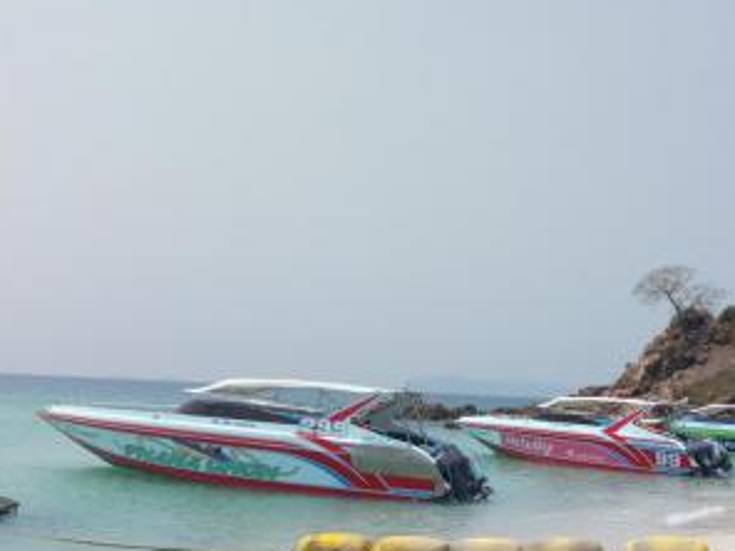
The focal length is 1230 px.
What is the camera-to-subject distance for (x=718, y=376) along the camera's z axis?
6379 cm

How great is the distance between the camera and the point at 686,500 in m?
25.2

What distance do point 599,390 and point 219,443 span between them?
5109 centimetres

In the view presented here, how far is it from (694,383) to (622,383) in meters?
8.20

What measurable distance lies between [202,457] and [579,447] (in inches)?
487

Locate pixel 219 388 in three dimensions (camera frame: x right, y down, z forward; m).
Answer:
(-3.14, 2.42, 26.58)

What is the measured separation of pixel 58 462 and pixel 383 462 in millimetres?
10813

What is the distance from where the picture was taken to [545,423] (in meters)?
34.7

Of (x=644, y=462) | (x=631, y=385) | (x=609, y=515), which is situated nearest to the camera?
(x=609, y=515)

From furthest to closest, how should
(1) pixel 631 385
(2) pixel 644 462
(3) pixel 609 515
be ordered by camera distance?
(1) pixel 631 385, (2) pixel 644 462, (3) pixel 609 515

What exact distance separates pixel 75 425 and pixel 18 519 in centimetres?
708

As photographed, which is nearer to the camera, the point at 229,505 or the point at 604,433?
the point at 229,505

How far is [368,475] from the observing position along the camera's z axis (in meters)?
23.8

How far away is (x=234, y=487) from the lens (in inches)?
979

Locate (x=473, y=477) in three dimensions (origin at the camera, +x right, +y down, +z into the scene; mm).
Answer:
(2064, 3959, 23904)

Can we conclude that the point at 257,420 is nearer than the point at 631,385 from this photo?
Yes

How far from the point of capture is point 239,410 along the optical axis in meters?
25.8

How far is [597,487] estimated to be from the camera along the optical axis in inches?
1116

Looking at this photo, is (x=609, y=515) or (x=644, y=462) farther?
(x=644, y=462)

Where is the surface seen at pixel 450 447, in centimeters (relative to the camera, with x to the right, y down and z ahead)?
(163, 339, 2403)

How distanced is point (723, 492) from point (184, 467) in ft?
39.1

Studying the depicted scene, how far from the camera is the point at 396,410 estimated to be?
25.0 meters

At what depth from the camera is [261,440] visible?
961 inches
